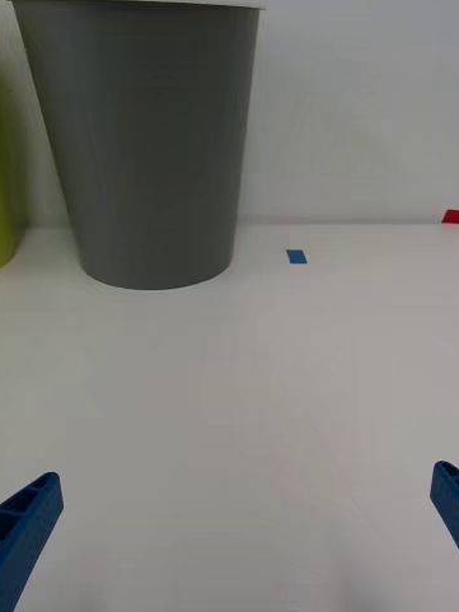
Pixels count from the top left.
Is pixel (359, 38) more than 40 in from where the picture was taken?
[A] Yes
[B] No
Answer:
[B]
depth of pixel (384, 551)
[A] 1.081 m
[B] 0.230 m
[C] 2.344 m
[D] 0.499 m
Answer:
[B]
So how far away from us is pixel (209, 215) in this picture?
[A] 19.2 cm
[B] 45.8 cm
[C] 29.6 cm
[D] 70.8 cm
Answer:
[B]
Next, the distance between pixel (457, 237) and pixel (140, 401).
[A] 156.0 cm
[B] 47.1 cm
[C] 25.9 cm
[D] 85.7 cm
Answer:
[B]
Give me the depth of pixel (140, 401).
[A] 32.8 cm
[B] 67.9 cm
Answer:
[A]
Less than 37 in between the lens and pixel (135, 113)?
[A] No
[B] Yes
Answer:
[B]
